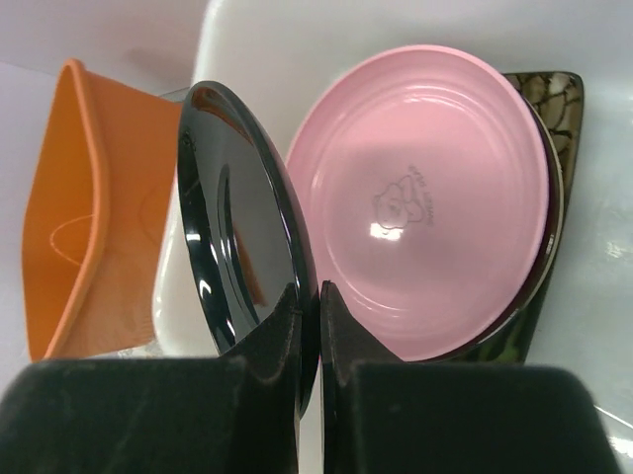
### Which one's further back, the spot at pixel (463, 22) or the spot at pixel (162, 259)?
the spot at pixel (162, 259)

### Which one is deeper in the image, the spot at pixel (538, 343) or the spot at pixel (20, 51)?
the spot at pixel (20, 51)

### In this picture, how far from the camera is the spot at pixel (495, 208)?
8.7 inches

